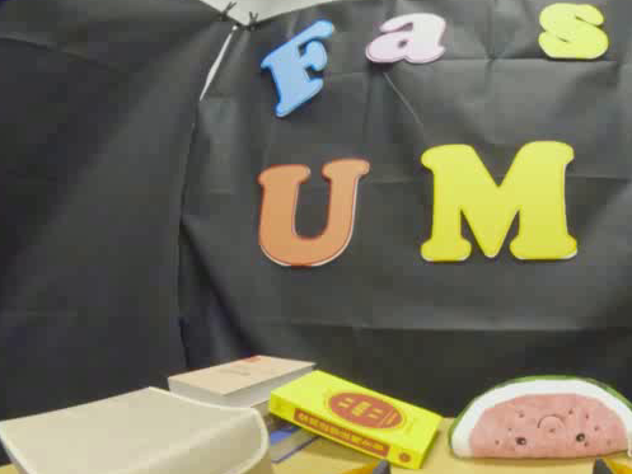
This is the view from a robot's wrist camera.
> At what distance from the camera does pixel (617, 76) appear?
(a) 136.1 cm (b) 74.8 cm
(b)
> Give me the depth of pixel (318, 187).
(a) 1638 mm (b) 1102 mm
(b)
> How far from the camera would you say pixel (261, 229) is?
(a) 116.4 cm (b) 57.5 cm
(a)
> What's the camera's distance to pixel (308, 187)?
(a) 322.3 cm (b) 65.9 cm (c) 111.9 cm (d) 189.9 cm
(c)
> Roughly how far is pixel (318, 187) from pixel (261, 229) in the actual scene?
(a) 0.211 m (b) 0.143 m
(a)
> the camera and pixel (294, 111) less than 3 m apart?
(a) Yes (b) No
(a)
